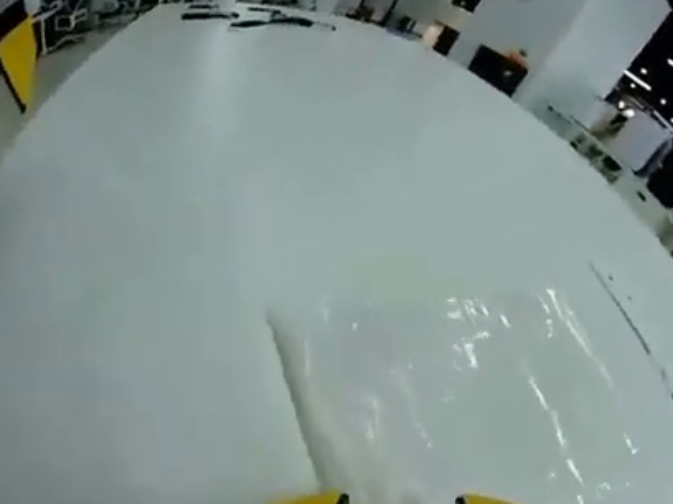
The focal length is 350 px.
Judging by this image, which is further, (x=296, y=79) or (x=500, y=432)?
(x=296, y=79)

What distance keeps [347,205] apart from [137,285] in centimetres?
15.6

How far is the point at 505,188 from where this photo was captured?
0.397 metres

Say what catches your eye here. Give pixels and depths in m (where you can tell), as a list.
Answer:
- clear floppy plastic zip bag (470, 384)
- white counter (198, 203): 0.219 m

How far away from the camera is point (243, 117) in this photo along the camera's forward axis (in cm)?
32.3

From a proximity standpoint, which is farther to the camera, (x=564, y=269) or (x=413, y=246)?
(x=564, y=269)

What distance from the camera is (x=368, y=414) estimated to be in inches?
5.81

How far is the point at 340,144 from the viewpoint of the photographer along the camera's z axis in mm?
331

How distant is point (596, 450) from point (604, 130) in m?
2.599

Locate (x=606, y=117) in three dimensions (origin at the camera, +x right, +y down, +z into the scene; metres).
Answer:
(1.764, -1.085, 1.784)

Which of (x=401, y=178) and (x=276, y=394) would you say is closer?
(x=276, y=394)

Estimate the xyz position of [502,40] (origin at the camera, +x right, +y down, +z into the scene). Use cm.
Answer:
(113.2, -172.9, 212.4)

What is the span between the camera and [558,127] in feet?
7.506

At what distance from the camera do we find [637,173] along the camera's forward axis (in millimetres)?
1626

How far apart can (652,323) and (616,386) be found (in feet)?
0.712

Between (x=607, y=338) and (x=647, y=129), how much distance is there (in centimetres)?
226.9

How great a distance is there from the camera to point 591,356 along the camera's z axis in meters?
0.226

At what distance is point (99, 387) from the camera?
0.121 m
